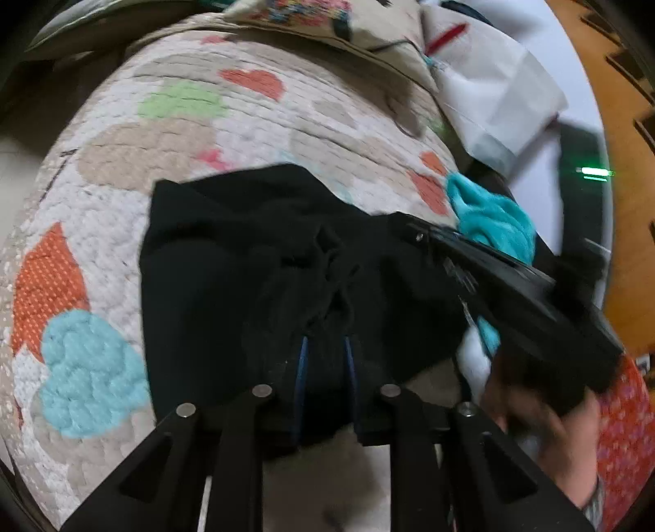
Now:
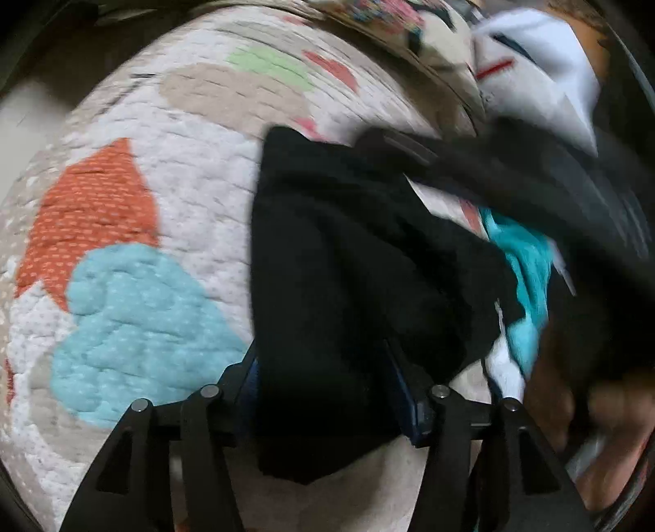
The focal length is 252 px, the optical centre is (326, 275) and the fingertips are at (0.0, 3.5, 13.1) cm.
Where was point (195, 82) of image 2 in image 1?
[106, 149]
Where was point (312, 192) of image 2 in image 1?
[188, 237]
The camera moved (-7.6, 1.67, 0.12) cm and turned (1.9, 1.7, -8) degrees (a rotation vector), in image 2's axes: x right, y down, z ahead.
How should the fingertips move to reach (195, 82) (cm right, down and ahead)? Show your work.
Match in image 1: (106, 149)
Lens distortion: too large to triangulate
Estimated depth ≈ 12.7 cm
Right of the camera ≈ -9.9 cm
Down from the camera ≈ -14.5 cm
Offset = (right, down, depth) - fingertips = (-9.9, -14.5, 12.7) - (0.0, 3.5, 13.1) = (-9.9, -18.0, -0.4) cm
Between the fingers? no
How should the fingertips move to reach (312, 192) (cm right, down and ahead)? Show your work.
Match in image 1: (188, 237)
Lens distortion: too large to triangulate
Estimated depth ≈ 15.3 cm
Right of the camera ≈ -0.9 cm
Down from the camera ≈ -5.3 cm
Offset = (right, down, depth) - fingertips = (-0.9, -5.3, 15.3) - (0.0, 3.5, 13.1) = (-0.9, -8.8, 2.2) cm
Between the fingers? no
